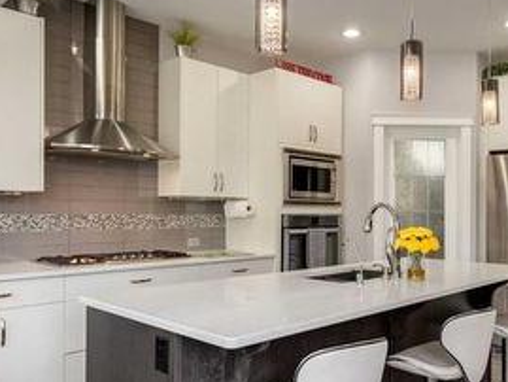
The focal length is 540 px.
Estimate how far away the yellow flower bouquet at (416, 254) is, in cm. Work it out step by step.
Endpoints: (417, 225), (417, 279)
Actual size ≈ 27.6 cm
Size in pixels = 279 - 225 = 54 px
Distance from the camera = focal length × actual size / size in pixels = 540 × 27.6 / 54 = 276.0 cm
